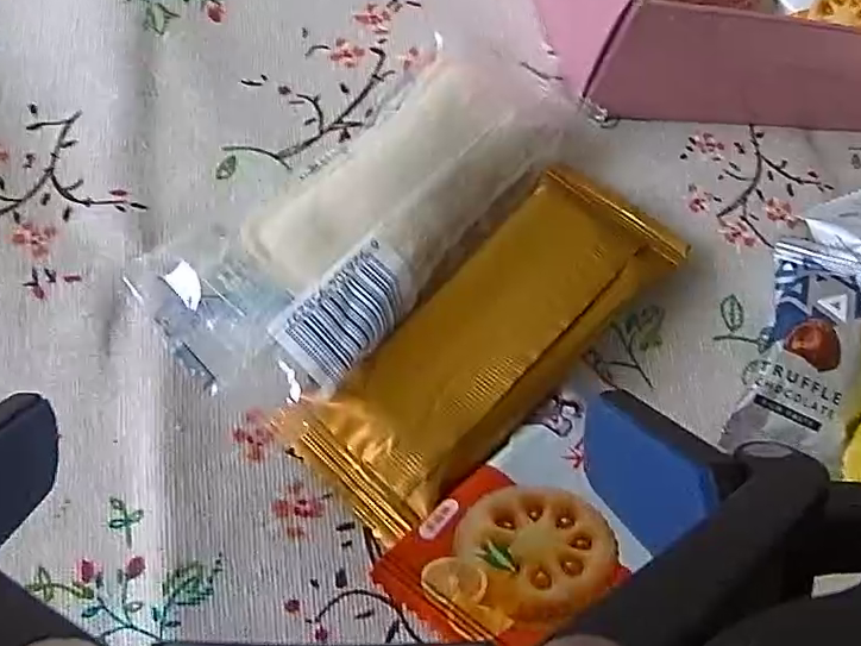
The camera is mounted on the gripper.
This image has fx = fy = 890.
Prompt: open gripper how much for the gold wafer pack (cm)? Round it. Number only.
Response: 3

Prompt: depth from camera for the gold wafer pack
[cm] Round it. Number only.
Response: 18

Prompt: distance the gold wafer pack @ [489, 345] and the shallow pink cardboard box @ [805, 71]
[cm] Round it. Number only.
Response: 13

